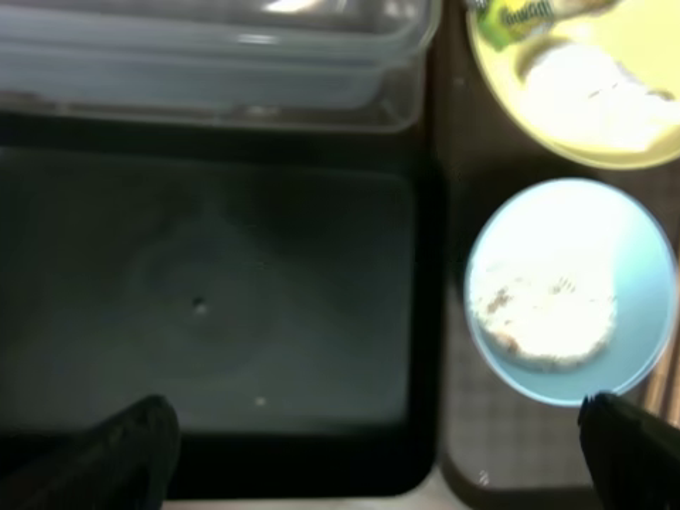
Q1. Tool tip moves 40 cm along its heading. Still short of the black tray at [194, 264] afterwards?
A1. No.

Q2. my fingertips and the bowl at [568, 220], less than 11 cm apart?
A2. No.

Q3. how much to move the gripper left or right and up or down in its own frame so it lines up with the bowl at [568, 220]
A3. 11.5 cm to the right, 2.9 cm down.

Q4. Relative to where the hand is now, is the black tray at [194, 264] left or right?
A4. left

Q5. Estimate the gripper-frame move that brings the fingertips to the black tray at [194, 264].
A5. 10.4 cm to the left, 4.8 cm down, 16.5 cm forward.

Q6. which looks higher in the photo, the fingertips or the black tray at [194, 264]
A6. The black tray at [194, 264].

